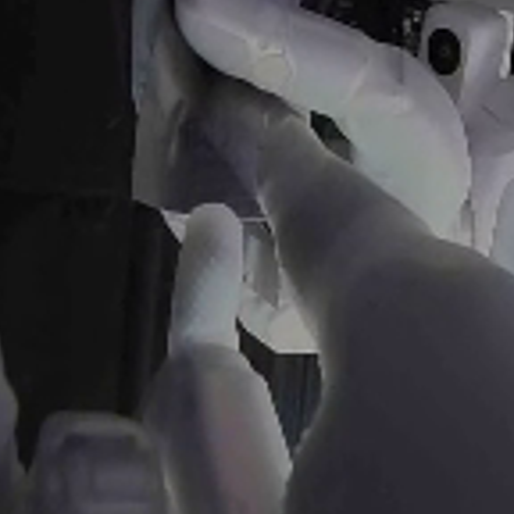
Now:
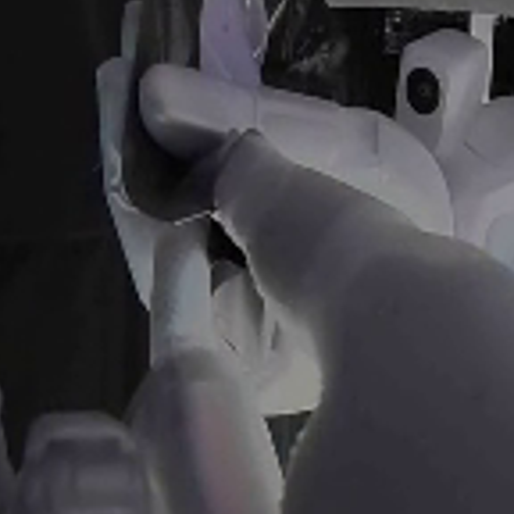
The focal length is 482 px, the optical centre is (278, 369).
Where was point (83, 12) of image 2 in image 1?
out of view
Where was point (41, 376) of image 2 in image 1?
[42, 328]
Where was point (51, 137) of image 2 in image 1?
[69, 89]
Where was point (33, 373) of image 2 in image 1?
[35, 323]
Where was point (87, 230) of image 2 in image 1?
[98, 187]
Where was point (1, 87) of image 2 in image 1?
[23, 33]
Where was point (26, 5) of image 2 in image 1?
out of view
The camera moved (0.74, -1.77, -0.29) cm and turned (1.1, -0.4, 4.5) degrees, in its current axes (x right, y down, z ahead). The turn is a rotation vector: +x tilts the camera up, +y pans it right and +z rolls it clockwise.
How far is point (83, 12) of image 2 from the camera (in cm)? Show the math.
Same point in image 1: out of view, so can't triangulate
Depth by eye ≈ 64.3 cm
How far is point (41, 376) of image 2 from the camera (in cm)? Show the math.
Same point in image 1: (42, 328)
Lens distortion: too large to triangulate
Depth by eye ≈ 69.5 cm
